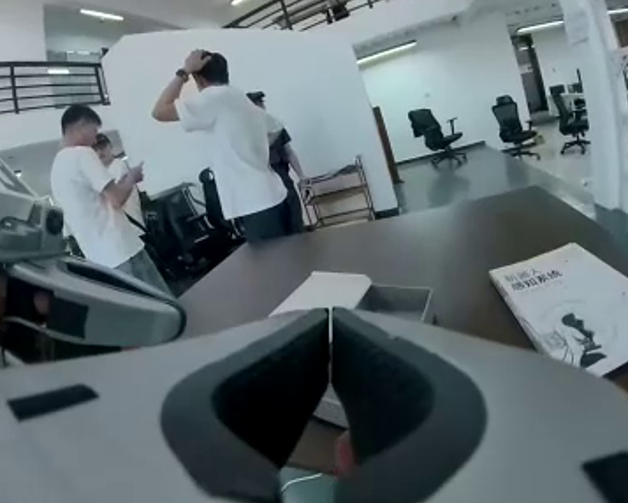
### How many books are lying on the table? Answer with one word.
One

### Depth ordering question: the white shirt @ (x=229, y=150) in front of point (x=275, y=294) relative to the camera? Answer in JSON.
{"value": false}

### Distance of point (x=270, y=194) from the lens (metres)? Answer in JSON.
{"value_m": 1.29}

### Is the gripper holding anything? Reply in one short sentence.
No, its jaws are closed at the tips and don't appear to be holding anything.

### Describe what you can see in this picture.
A gripper is in the foreground, over a dark table with a book and an open, shallow box on it. Behind the table, several people stand near a large white wall, one of them with a hand on his head. Black office chairs stand in the bright room beyond.

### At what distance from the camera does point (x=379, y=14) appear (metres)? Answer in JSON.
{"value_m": 2.90}

